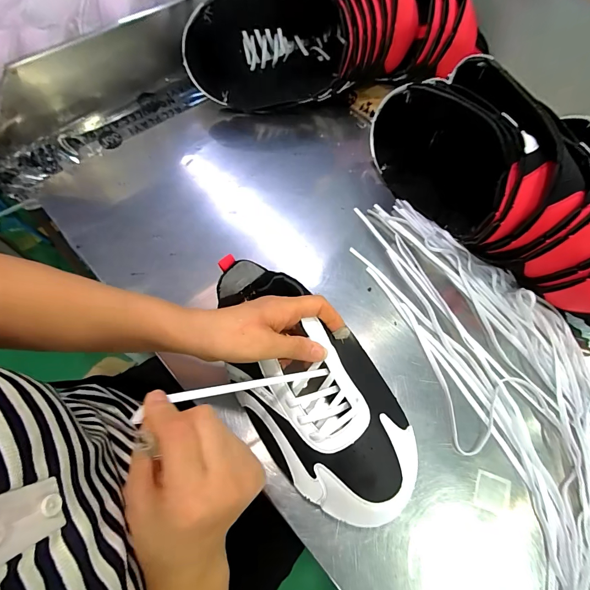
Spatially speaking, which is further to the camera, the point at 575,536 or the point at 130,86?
the point at 130,86

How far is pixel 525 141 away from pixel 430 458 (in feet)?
1.107

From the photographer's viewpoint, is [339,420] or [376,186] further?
[376,186]

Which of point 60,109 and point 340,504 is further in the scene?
point 60,109

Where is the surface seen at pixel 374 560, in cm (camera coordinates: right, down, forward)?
(7.7, 25.3, 28.5)

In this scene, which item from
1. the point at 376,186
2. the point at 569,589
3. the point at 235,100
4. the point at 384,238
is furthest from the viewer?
the point at 235,100

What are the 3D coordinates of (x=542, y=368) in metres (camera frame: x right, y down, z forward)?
(0.295, 0.088, 0.363)

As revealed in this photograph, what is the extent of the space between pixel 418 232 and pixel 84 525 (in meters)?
0.464

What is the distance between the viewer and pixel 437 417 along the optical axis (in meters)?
0.345

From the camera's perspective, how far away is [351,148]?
22.48 inches

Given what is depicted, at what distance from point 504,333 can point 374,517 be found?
27.4cm

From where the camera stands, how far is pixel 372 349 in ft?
1.290

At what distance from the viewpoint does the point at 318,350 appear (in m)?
0.293

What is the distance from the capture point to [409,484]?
0.275 metres

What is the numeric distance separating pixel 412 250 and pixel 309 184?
7.42 inches

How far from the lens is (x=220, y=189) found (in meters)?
0.552

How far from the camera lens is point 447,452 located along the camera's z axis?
327 mm

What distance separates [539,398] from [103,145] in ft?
2.355

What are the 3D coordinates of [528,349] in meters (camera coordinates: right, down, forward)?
(0.286, 0.066, 0.375)

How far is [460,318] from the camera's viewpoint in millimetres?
402

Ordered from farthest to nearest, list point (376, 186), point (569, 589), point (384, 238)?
point (376, 186), point (384, 238), point (569, 589)

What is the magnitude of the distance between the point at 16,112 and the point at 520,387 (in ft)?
2.470

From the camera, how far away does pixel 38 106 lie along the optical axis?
541 millimetres
